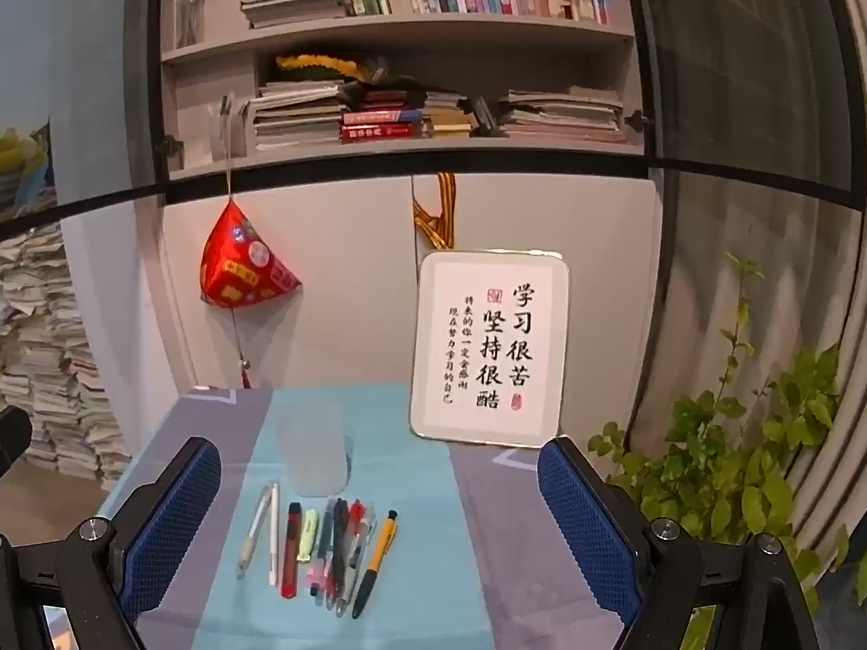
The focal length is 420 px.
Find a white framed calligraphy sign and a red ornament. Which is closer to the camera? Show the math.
White framed calligraphy sign: at (492, 311), depth ≈ 50.8 cm
Red ornament: at (242, 271), depth ≈ 68.7 cm
Comparison: 50.8 < 68.7
Closer to the camera: white framed calligraphy sign
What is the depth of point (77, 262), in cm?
75.0
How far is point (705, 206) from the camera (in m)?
0.66
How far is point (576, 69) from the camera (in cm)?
86.6
